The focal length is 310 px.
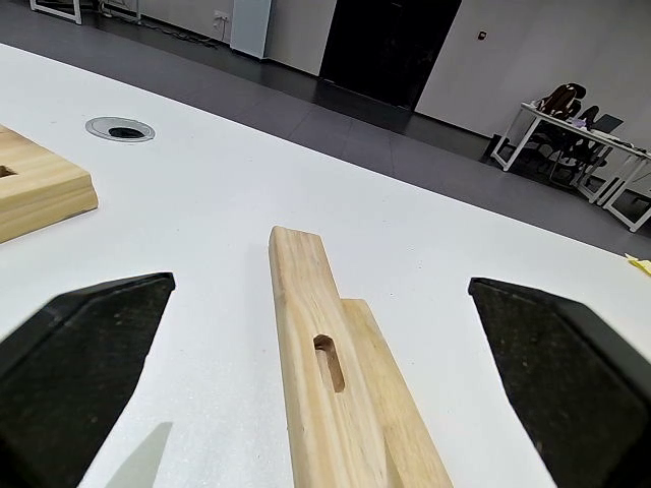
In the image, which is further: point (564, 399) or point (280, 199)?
point (280, 199)

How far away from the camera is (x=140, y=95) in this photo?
0.395m

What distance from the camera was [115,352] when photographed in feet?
0.235

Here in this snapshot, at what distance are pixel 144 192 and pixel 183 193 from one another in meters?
0.028

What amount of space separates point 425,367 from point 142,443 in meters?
0.150

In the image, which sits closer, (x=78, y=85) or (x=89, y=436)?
(x=89, y=436)

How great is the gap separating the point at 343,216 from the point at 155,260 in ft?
0.579

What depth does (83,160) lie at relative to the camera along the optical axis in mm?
255

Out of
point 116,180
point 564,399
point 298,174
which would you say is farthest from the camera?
point 298,174

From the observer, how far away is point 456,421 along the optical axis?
0.545 ft

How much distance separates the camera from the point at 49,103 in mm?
312

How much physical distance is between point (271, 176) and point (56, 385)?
11.68 inches

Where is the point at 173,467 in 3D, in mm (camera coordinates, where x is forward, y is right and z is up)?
(115, -56, -77)

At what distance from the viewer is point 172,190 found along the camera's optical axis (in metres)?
0.258

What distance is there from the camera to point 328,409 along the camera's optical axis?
0.132m

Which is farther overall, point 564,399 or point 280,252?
point 280,252

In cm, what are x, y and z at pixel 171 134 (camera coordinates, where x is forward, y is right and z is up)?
(33.4, -16.5, 13.7)

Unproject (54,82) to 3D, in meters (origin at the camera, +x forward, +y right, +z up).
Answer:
(0.352, -0.312, 0.207)

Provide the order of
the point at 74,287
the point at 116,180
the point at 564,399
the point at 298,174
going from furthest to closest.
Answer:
the point at 298,174 → the point at 116,180 → the point at 74,287 → the point at 564,399

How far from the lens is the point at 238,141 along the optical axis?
371mm

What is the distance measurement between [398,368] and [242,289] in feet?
0.342

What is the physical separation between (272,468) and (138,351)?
7.9cm

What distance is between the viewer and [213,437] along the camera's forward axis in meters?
0.127
